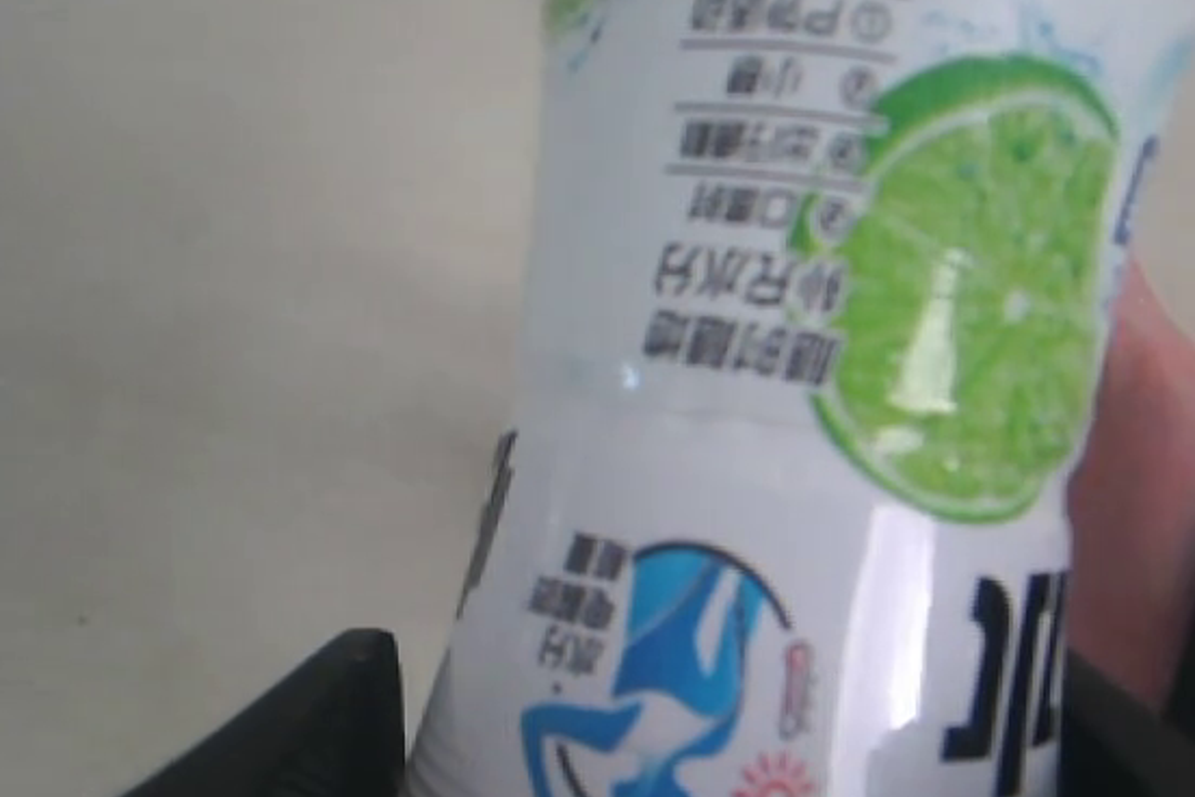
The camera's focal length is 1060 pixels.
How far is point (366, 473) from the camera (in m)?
0.330
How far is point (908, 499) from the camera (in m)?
0.088
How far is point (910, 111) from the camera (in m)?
0.085
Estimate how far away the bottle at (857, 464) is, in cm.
9.4
